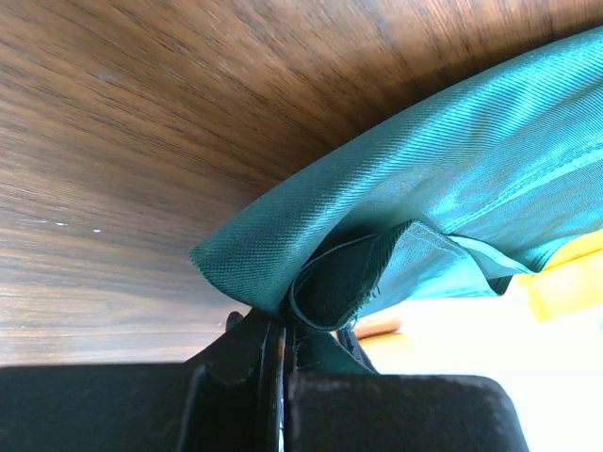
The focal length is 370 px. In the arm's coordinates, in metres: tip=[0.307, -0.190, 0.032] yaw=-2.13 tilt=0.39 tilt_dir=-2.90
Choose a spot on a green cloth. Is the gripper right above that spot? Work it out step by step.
Green cloth: at (457, 197)
Where the gripper would land: (275, 247)
Gap right in the image ≈ 0.078 m
Gap up in the image ≈ 0.016 m
Image right, in the arm's axes = (cos(yaw), sin(yaw)) = (cos(-2.13), sin(-2.13)) = (-0.531, -0.848)
Image up, in the arm's axes = (-sin(yaw), cos(yaw)) = (0.848, -0.531)
Move = gap right × image right + gap up × image up = 0.078 × (-0.531, -0.848) + 0.016 × (0.848, -0.531) = (-0.028, -0.075) m
New position = tip + move = (0.307, -0.190) + (-0.028, -0.075) = (0.279, -0.265) m
Length of the move = √((-0.028)² + (-0.075)²) = 0.080 m
Lined up (within 0.02 m)? 0.080 ≥ 0.02, so no
